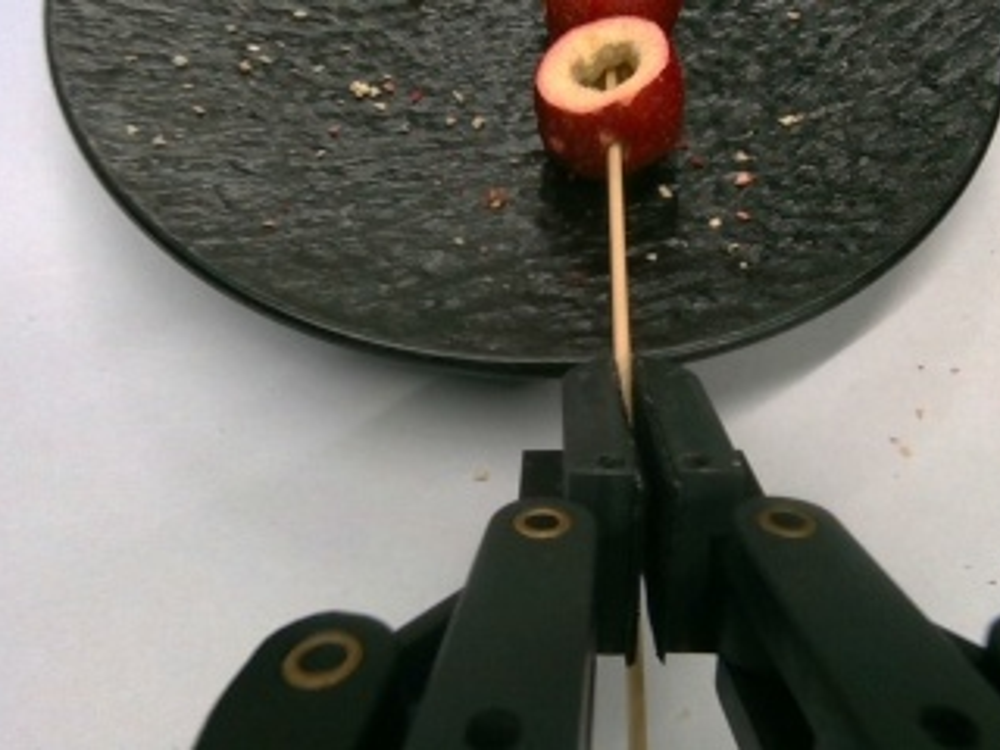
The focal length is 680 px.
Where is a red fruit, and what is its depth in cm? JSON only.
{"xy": [592, 117], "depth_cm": 13.1}
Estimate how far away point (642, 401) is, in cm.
9.1
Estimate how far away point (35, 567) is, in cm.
12.0
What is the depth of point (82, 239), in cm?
14.5
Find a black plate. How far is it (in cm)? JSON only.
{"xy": [376, 210], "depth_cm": 13.4}
